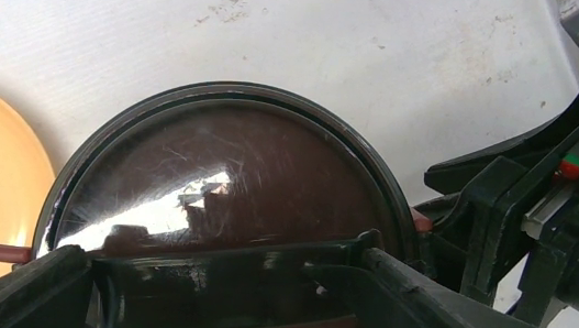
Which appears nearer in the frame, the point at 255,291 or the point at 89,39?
the point at 255,291

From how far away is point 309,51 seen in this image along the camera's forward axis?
37.0 cm

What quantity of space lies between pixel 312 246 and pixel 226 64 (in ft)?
0.807

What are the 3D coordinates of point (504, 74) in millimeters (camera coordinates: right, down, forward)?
(164, -68, 389)

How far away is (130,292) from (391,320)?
73 millimetres

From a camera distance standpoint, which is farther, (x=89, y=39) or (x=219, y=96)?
(x=89, y=39)

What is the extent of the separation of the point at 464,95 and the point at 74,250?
0.328 meters

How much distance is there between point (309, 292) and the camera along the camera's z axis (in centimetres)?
14.2

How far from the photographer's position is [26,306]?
0.318 ft

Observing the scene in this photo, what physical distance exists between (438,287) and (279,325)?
0.052 metres

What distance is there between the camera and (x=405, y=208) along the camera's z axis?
187mm

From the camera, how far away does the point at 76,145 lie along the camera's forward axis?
13.44 inches

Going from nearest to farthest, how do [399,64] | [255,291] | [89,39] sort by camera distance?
1. [255,291]
2. [89,39]
3. [399,64]

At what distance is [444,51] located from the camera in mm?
384

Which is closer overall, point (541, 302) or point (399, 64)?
point (541, 302)

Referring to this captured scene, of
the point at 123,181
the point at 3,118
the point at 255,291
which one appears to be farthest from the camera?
the point at 3,118

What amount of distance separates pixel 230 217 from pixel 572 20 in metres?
0.120

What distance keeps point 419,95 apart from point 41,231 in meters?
0.297

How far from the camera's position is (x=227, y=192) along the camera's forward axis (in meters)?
0.171

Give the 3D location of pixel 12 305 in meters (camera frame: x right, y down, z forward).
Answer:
(-0.058, 0.029, 0.092)

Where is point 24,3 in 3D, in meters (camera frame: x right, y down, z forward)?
(-0.198, -0.120, 0.344)

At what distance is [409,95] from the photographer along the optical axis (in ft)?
1.240

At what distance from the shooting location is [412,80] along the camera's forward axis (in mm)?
379
